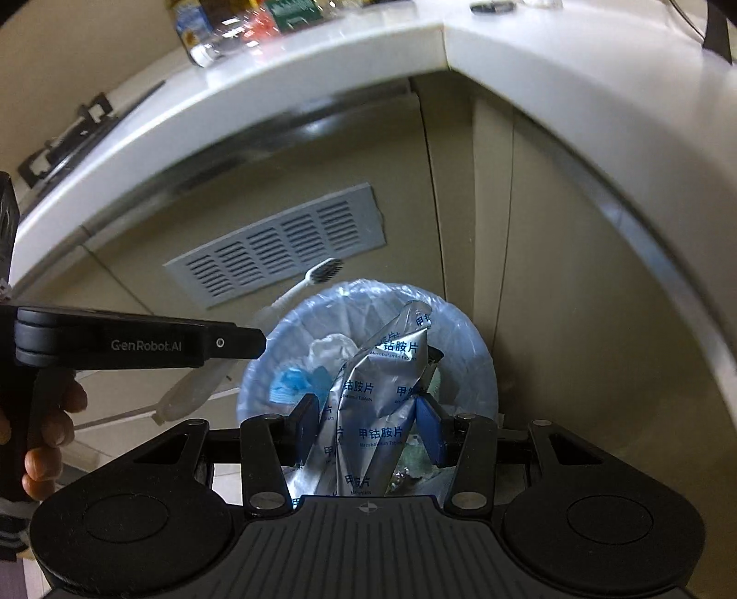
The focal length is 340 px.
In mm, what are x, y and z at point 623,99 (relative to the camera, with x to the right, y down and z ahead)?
(89, -75, 75)

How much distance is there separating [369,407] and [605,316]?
14.7 cm

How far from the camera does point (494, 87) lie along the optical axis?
15.8cm

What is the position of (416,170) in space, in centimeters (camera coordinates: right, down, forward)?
(4.9, -14.0, 30.2)

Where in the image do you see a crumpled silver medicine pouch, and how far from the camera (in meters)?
(378, 396), 0.134 meters

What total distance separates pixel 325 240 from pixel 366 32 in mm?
209

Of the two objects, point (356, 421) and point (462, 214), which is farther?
point (462, 214)

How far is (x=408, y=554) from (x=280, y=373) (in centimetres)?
33.7

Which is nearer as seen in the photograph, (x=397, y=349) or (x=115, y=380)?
(x=397, y=349)

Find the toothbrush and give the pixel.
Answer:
(295, 290)

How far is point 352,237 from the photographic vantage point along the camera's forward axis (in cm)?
35.2

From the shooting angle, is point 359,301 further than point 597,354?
Yes

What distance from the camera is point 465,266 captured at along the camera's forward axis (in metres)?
0.423

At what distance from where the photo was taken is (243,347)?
0.181 meters

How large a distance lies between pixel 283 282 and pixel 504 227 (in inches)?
9.51

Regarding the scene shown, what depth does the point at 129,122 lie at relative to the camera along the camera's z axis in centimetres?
28.7

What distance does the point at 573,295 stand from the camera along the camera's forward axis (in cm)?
20.0

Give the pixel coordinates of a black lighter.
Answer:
(490,6)

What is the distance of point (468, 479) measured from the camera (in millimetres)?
64

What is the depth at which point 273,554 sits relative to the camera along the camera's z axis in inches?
1.71
